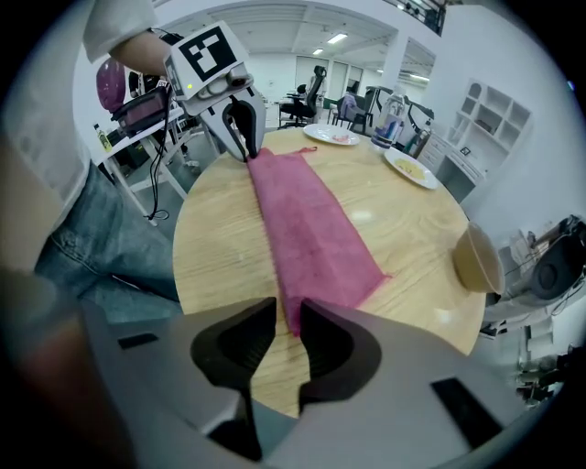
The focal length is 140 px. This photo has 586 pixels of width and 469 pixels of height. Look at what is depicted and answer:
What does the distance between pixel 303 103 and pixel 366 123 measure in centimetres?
114.8

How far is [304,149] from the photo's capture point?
268mm

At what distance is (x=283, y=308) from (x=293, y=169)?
0.669 feet

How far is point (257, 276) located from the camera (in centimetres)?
12.8

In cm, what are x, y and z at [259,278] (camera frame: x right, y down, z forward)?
(-3.0, 4.5, 12.8)

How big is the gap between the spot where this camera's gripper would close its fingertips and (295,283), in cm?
2.8

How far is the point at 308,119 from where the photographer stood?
218.6cm

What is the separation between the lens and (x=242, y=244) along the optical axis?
0.147 meters

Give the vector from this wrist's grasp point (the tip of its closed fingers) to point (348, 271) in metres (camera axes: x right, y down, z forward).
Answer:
(0.065, -0.012, 0.024)

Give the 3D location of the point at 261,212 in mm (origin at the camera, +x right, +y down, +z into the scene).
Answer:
(-37, -23, 172)

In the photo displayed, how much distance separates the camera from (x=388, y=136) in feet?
0.894

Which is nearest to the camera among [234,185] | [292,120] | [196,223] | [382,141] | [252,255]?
[252,255]

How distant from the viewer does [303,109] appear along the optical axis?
6.135 feet

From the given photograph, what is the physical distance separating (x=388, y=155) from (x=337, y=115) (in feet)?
7.442

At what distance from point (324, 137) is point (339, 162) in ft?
0.411

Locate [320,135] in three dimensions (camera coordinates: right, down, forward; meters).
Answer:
(0.081, -0.258, 0.322)

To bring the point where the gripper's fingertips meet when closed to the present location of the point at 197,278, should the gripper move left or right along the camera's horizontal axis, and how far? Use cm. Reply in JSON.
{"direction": "left", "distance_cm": 9.0}

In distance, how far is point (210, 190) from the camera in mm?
197

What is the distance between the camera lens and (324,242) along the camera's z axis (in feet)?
0.483

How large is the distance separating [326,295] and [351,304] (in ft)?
0.089

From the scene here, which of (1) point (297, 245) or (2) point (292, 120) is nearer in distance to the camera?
(1) point (297, 245)

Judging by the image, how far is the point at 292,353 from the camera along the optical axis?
9.2cm

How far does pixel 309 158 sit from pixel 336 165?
0.054 m

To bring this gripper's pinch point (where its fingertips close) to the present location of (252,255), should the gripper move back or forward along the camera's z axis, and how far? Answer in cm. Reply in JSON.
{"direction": "forward", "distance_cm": 3.4}

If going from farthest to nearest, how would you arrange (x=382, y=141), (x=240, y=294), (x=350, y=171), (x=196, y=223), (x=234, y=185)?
(x=382, y=141) → (x=350, y=171) → (x=234, y=185) → (x=196, y=223) → (x=240, y=294)
